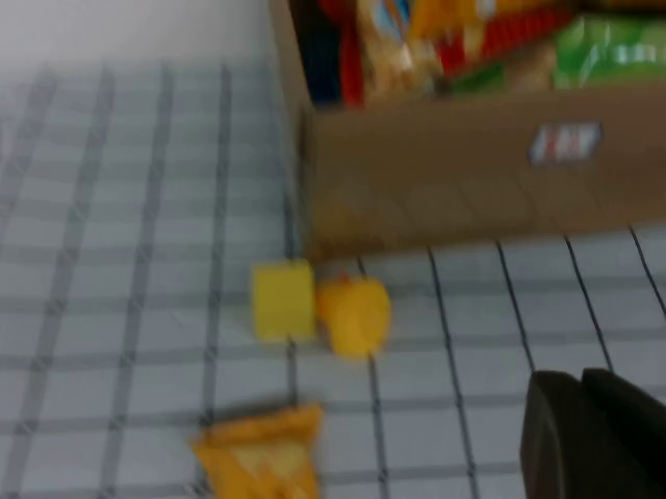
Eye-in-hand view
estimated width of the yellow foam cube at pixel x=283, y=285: 3.5 cm.
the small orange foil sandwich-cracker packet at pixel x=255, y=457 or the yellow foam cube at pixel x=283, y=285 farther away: The yellow foam cube.
